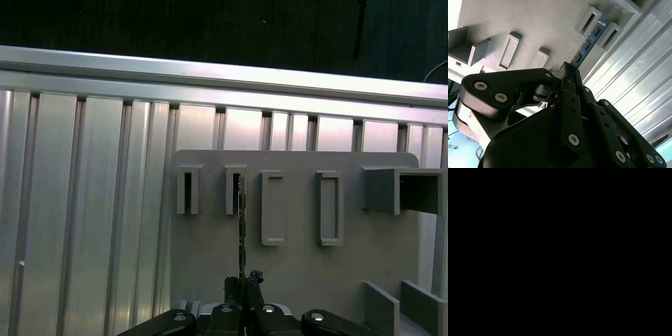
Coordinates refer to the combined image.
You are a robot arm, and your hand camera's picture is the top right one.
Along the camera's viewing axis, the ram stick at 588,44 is 15 centimeters out.
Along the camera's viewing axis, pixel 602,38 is 18 centimeters out.
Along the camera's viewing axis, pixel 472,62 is 19 centimeters out.
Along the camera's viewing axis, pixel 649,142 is 32 centimeters out.
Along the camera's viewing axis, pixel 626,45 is 21 centimeters out.
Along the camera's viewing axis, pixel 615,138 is 8 centimeters out.
